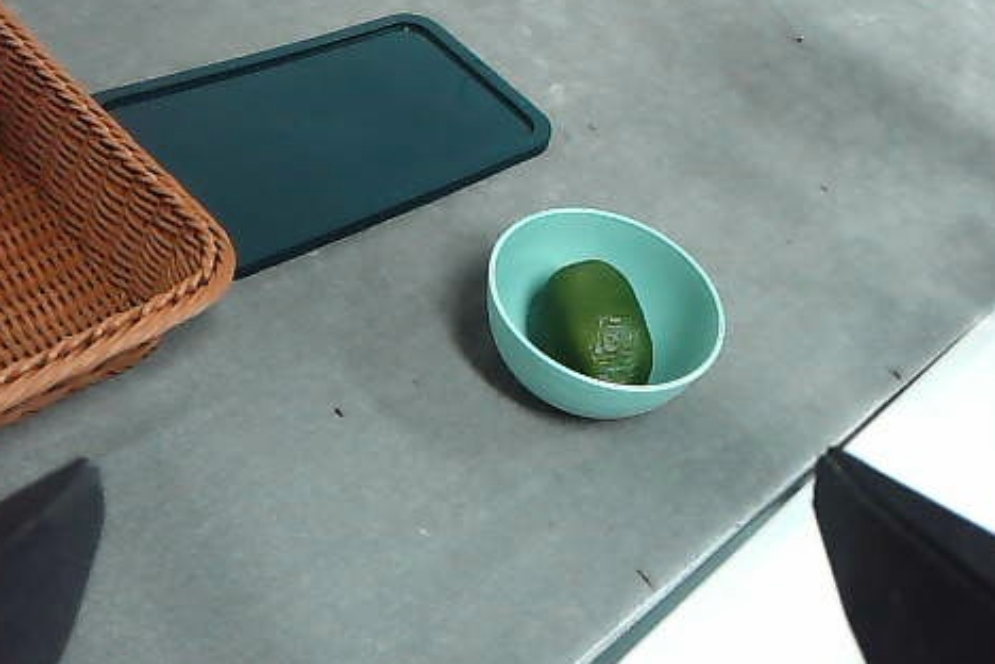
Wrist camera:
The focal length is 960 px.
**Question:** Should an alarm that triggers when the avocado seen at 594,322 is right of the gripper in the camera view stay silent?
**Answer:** No.

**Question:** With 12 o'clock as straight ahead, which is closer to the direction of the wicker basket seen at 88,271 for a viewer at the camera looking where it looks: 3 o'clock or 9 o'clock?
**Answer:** 9 o'clock.

